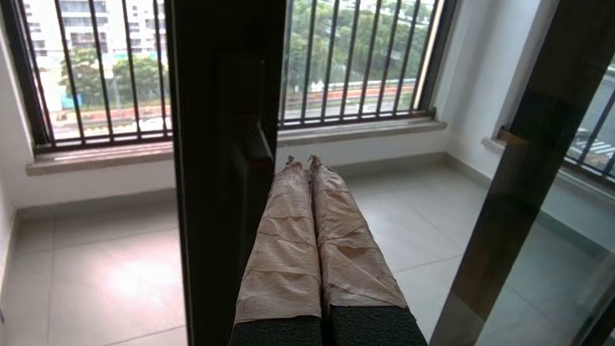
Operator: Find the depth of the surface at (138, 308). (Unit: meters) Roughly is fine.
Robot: 1.39m
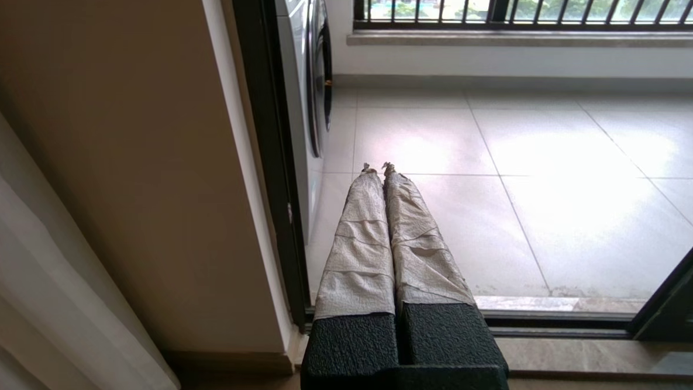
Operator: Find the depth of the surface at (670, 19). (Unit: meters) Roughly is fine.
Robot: 1.97m
